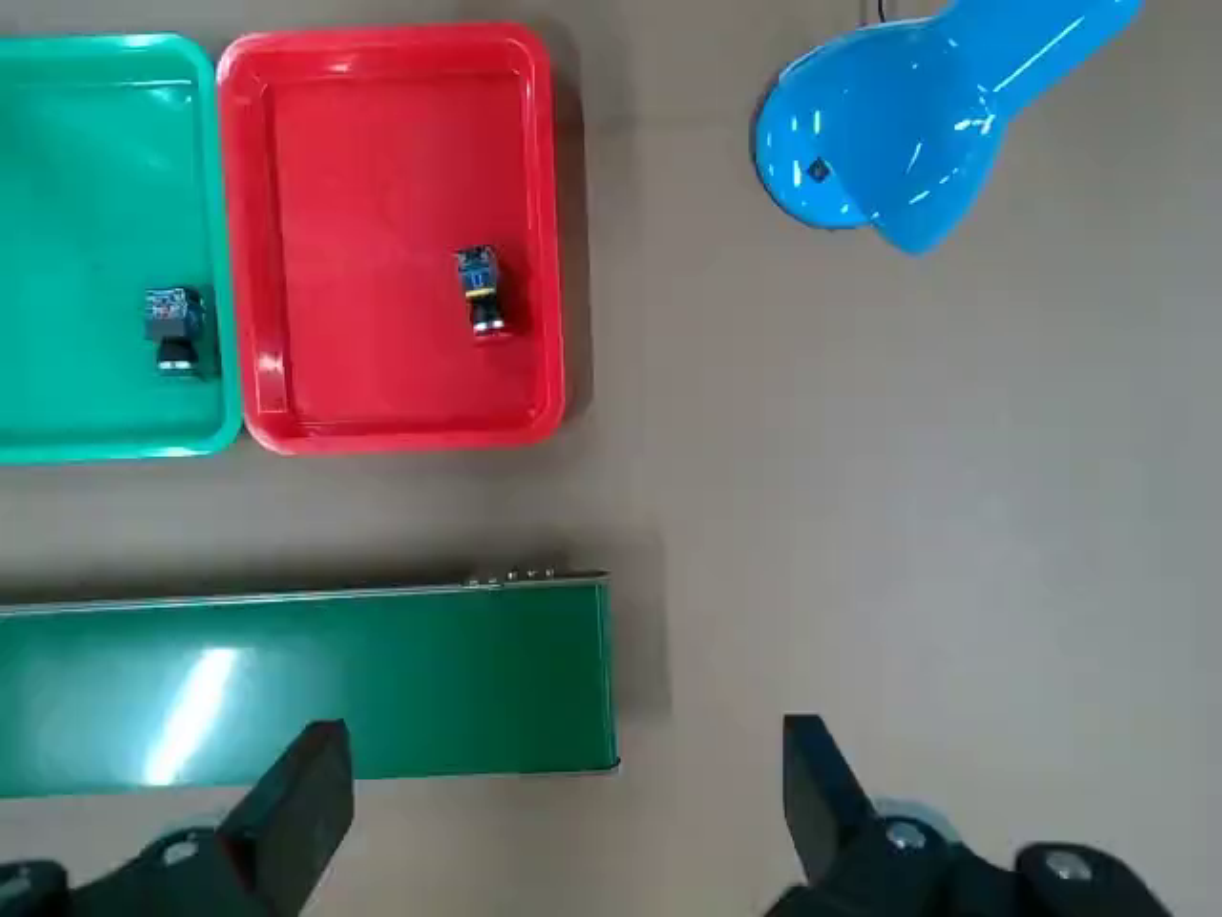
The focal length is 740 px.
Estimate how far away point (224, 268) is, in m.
0.593
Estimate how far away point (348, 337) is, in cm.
62.4
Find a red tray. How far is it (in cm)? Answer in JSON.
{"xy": [388, 151], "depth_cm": 61.0}
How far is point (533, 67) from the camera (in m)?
0.576
